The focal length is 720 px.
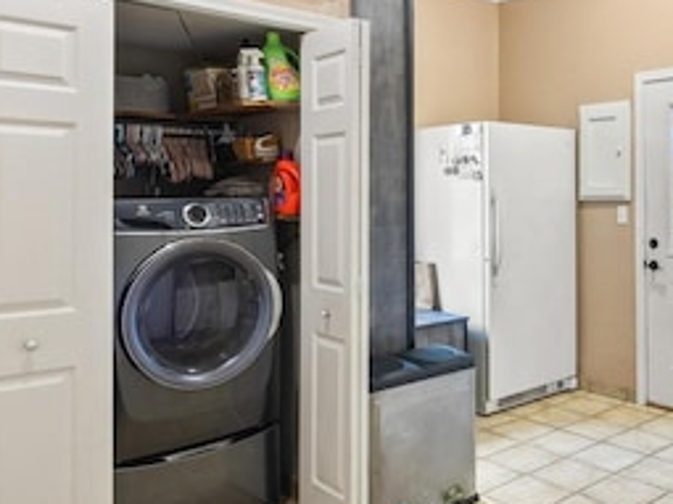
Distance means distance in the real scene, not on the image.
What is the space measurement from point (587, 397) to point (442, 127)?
1959mm

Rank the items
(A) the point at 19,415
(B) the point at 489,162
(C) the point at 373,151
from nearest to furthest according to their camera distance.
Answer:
(A) the point at 19,415, (C) the point at 373,151, (B) the point at 489,162

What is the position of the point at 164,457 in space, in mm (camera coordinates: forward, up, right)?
(2855, -728, -566)

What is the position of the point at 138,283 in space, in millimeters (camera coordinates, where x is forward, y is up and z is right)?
(2711, -99, -631)

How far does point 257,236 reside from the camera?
2.97m

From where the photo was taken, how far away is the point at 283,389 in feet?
10.9

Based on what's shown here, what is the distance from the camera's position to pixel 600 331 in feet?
14.6

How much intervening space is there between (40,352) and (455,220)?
2475 millimetres

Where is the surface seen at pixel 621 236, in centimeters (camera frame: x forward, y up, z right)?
(428, 10, 180)

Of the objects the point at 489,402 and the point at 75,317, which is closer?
the point at 75,317

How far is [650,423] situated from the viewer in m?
3.88

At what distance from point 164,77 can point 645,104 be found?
266 centimetres

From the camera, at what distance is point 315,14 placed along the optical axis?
290cm

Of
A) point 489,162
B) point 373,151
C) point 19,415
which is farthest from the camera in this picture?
point 489,162

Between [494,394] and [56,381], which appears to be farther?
[494,394]

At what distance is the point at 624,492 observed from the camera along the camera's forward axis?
9.98 feet

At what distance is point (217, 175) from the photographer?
366cm

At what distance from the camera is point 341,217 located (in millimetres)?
2688

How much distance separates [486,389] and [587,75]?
210 centimetres

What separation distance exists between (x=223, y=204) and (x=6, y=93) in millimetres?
798

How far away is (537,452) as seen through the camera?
3.61 meters

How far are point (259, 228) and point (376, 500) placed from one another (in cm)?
113
